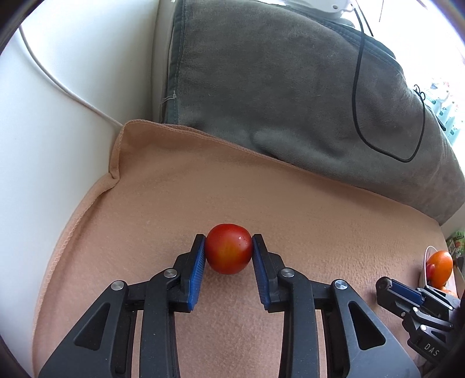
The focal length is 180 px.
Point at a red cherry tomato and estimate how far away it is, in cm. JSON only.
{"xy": [228, 243], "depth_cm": 10.2}
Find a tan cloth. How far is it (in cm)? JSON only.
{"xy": [176, 181], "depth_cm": 17.0}
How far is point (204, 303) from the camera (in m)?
0.106
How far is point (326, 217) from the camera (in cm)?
18.2
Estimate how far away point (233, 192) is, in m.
0.177
